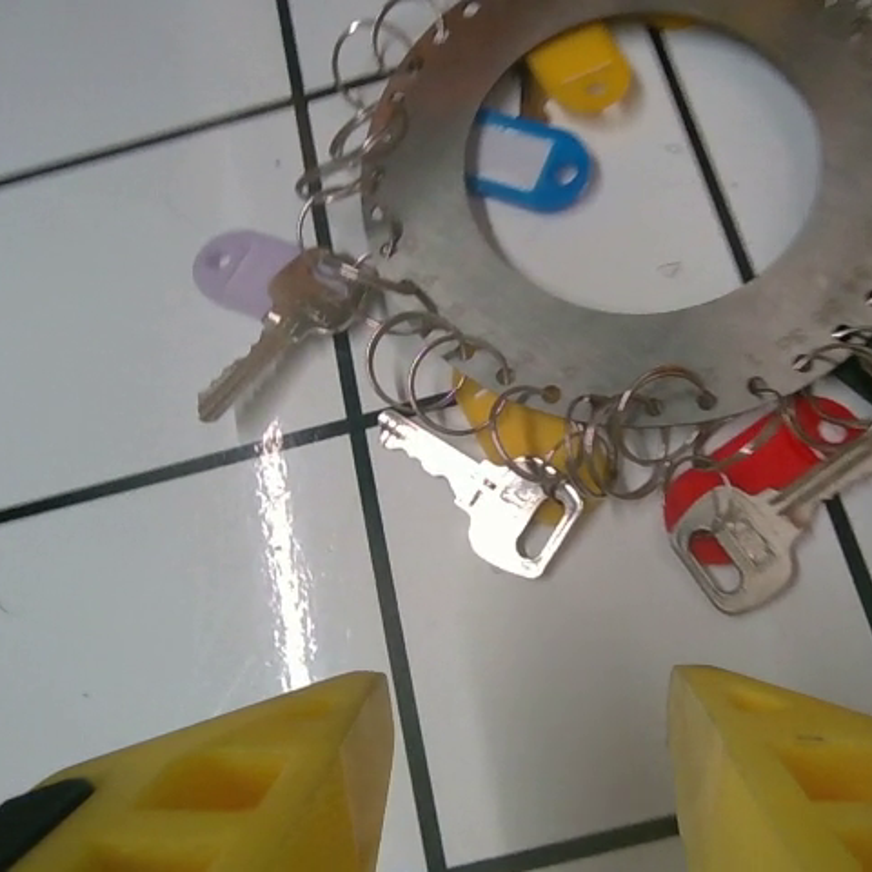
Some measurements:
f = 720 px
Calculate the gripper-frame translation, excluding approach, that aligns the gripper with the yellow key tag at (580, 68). Right 1.5 centimetres, then up 7.7 centimetres.
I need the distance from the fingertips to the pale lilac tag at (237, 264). 14.6 centimetres.
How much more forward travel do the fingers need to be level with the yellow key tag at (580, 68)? 14.4 centimetres.
